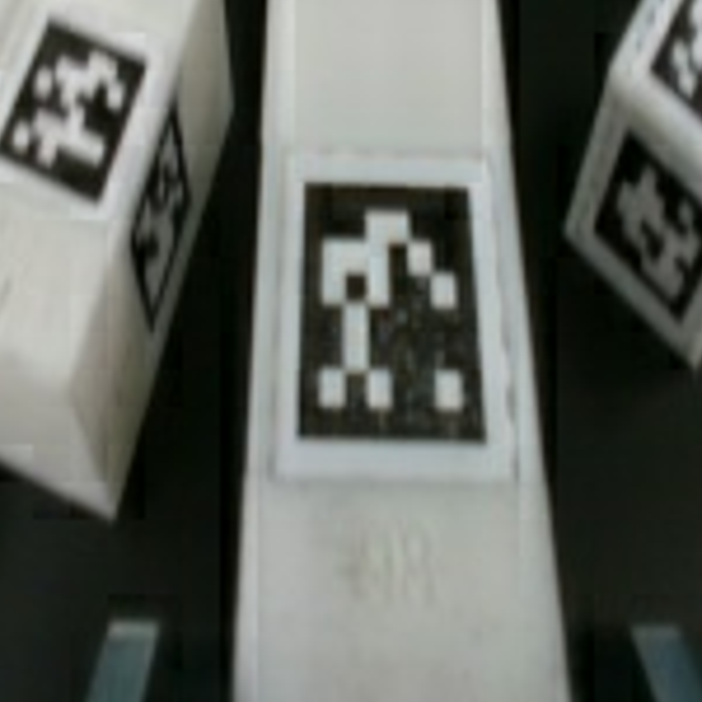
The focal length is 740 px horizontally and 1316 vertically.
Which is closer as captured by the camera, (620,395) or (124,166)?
(124,166)

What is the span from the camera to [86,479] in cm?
13.2

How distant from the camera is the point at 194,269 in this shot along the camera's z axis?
0.155 meters

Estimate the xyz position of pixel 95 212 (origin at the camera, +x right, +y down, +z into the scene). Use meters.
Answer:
(-0.042, -0.013, 0.122)

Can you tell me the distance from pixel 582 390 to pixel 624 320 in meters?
0.014

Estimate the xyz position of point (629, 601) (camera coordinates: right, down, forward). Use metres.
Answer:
(0.051, 0.026, 0.138)

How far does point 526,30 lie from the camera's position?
178 mm

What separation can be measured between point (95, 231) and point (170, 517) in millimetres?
35

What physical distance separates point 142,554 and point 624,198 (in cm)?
10.0

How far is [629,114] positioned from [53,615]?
117 mm

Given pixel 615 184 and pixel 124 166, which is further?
pixel 615 184

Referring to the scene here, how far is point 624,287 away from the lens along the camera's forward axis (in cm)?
15.6

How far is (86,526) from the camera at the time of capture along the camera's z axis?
0.453ft

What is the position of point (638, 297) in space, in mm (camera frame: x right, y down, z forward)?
(60, -6, 155)

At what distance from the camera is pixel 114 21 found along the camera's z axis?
0.134m

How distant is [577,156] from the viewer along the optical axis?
16.7cm

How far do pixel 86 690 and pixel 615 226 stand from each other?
4.43 inches

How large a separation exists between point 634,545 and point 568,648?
0.059ft

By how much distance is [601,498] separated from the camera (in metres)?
0.144

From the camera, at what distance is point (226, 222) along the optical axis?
6.25 inches
